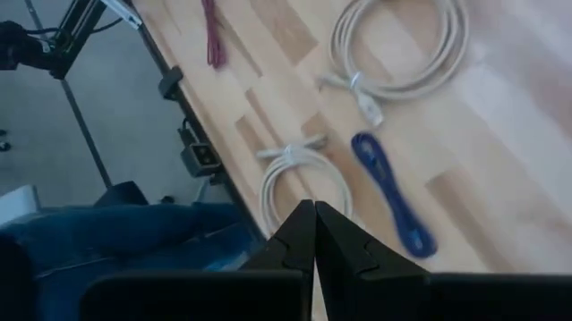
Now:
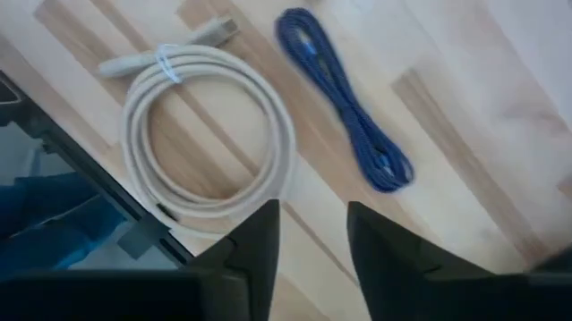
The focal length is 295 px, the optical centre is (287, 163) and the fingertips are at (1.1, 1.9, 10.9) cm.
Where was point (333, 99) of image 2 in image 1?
[382, 187]
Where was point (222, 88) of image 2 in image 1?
[315, 171]
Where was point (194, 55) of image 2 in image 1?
[304, 153]
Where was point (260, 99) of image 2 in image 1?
[334, 180]
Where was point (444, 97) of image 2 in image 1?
[466, 195]
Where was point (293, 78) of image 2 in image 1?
[359, 171]
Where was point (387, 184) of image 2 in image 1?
[417, 250]
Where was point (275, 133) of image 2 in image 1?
[341, 200]
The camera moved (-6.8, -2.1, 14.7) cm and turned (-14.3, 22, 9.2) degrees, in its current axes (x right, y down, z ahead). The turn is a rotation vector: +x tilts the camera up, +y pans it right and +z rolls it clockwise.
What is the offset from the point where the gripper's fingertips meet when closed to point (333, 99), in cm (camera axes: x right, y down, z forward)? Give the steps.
Match in image 1: (382, 187)
Lens distortion: small
With the camera's turn undone = (382, 187) rotated by (14.3, -22, -9.2) degrees = (263, 107)
Shift in x = 263 - 333 = -70 px
Pixels from centre = 263 - 287 = -24 px
Depth = (focal length · move right - pixels from centre · move ahead) / shift = (295 · (-6.8) - (-24) · 14.7) / (-70) = (-2006 - (-352.8)) / (-70) = -1653.2 / (-70) = 23.6 cm
Right of the camera = (x - centre x) · depth / focal length = (333 - 287) · 23.6 / 295 = 3.7 cm
Down from the camera = (y - centre y) · depth / focal length = (99 - 163) · 23.6 / 295 = -5.1 cm
Offset = (right, down, depth) - fingertips = (3.7, -5.1, 23.6) - (1.1, 1.9, 10.9) = (2.6, -7.0, 12.7) cm
If I closed now, would that point be between the fingertips? no
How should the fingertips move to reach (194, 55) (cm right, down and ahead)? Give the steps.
Match in image 1: (304, 153)
Lens distortion: small
With the camera's turn undone = (304, 153) rotated by (14.3, -22, -9.2) degrees = (177, 81)
Shift in y = 81 - 55 = 26 px
Pixels from centre = 81 - 163 = -82 px
Depth = (focal length · move down - pixels from centre · move ahead) / shift = (295 · (-2.1) - (-82) · 14.7) / 26 = (-619.5 - (-1205.4)) / 26 = 585.9 / 26 = 22.5 cm
Right of the camera = (x - centre x) · depth / focal length = (194 - 287) · 22.5 / 295 = -7.1 cm
Down from the camera = (y - centre y) · depth / focal length = (55 - 163) · 22.5 / 295 = -8.2 cm
Offset = (right, down, depth) - fingertips = (-7.1, -8.2, 22.5) - (1.1, 1.9, 10.9) = (-8.2, -10.1, 11.6) cm
If I closed now, would that point be between the fingertips? no
